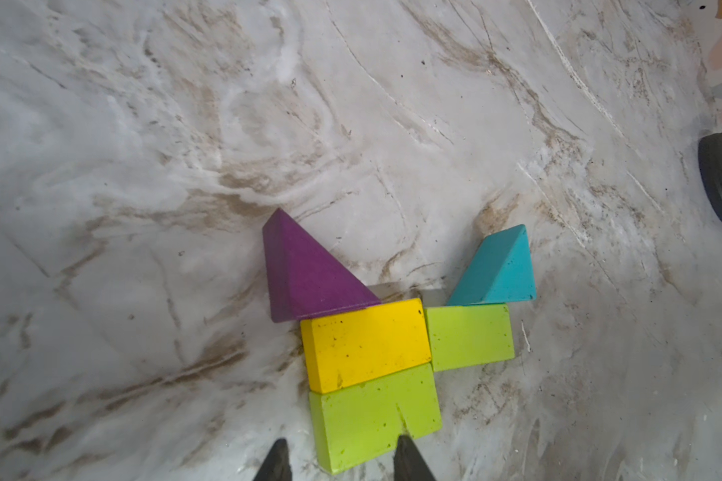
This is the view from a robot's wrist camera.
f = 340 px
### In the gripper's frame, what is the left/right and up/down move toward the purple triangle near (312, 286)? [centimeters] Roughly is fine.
The in-plane displacement from the gripper axis to the purple triangle near (312, 286) amounts to 1 centimeter left and 2 centimeters up.

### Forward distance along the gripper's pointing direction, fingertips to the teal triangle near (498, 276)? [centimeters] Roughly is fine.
Approx. 9 centimeters.

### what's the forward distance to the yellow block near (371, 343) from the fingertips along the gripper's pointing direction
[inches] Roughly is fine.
Approx. 2 inches.

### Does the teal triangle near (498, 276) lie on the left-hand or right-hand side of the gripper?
Right.

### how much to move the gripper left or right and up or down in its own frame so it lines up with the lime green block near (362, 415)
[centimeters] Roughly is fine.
It's 1 centimeter to the right and 3 centimeters down in the gripper's frame.

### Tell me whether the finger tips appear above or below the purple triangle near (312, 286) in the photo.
In the photo, the finger tips are below the purple triangle near (312, 286).

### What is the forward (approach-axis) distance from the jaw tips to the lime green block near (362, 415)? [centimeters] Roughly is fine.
Approx. 4 centimeters.

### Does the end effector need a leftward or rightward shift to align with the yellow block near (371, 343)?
Right.

